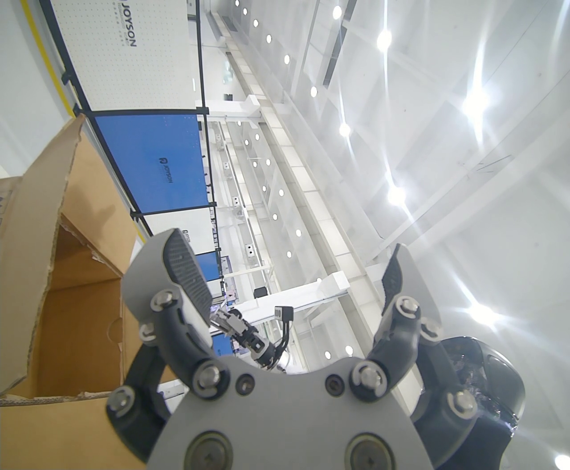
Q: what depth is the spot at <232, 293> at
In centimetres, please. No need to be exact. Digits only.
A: 667
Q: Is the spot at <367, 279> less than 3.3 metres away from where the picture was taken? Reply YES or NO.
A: NO.
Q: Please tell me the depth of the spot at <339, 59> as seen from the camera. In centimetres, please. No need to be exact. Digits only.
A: 513
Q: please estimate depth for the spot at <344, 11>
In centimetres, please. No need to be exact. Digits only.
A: 446
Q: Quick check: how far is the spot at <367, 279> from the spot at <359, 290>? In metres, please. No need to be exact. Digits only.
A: 0.41
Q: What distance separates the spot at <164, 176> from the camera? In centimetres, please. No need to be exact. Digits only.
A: 258
